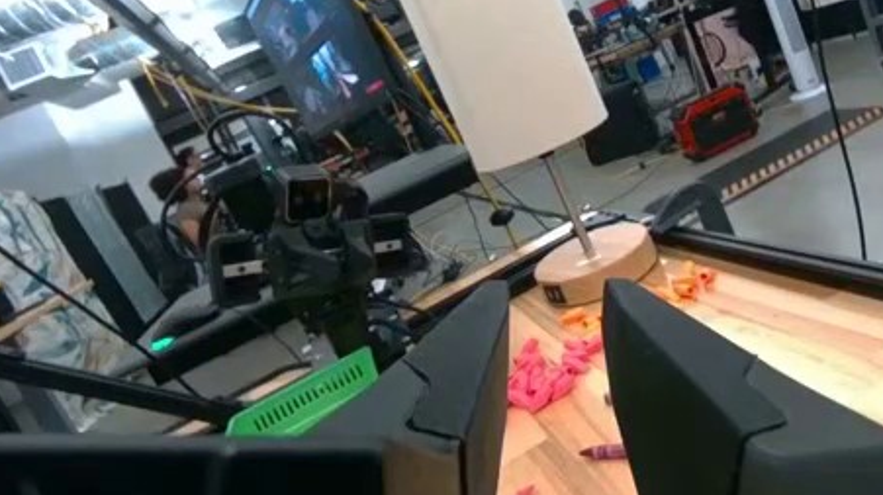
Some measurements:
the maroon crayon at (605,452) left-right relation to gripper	Right
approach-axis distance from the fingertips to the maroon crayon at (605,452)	0.24 m
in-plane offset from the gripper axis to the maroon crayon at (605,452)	0.06 m to the right, 0.26 m down
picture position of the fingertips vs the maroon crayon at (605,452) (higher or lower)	Higher
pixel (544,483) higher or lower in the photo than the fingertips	Lower
